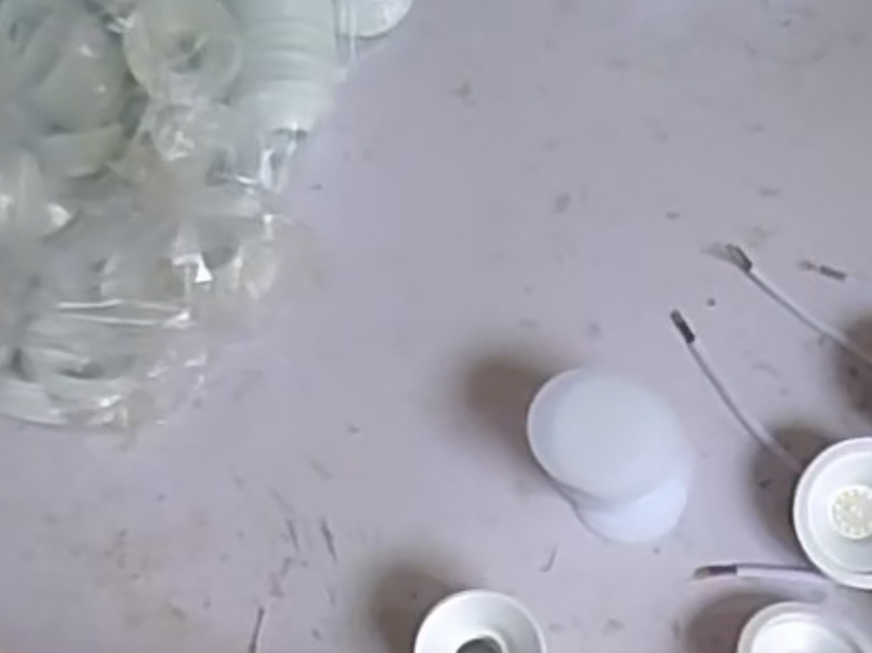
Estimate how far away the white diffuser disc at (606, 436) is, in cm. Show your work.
Edge pixels: (526, 436), (684, 436)
Physical size ≈ 7.5 cm
Size in pixels = 684 − 526 = 158 px
Focal length ≈ 1170 px
Depth = focal length × physical size / size in pixels = 1170 × 7.5 / 158 = 55.5 cm
